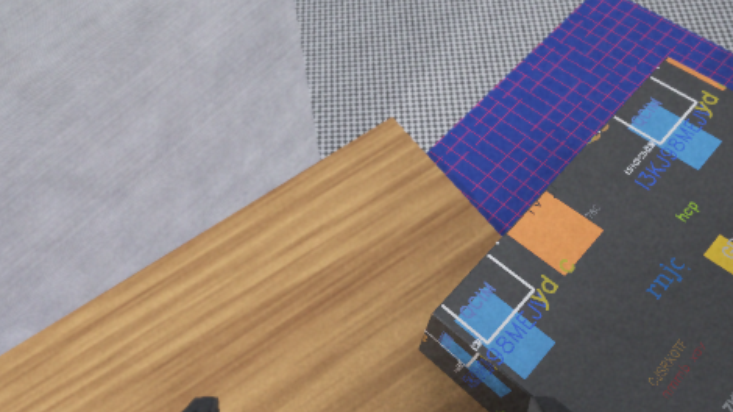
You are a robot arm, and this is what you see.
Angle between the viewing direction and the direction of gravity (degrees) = 28
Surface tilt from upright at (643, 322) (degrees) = 90
